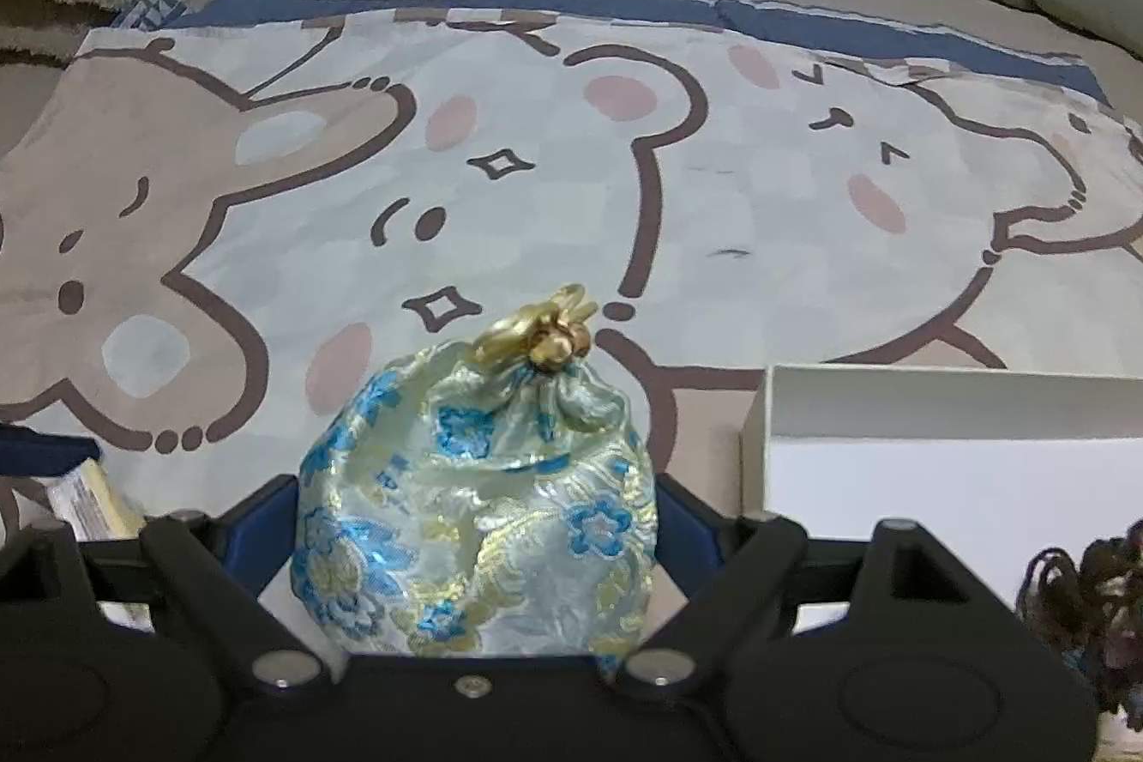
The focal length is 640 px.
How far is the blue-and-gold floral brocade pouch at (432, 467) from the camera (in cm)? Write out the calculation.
Physical size ~ 6.9 cm
Endpoints: (303, 463), (653, 476)
Size in the image = sqrt((653 - 303)**2 + (476 - 463)**2) = 350 px
Depth = focal length * physical size / size in the image = 640 * 6.9 / 350 = 12.6 cm
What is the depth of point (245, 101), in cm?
42.5
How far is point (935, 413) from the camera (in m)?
0.212
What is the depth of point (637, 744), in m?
0.046
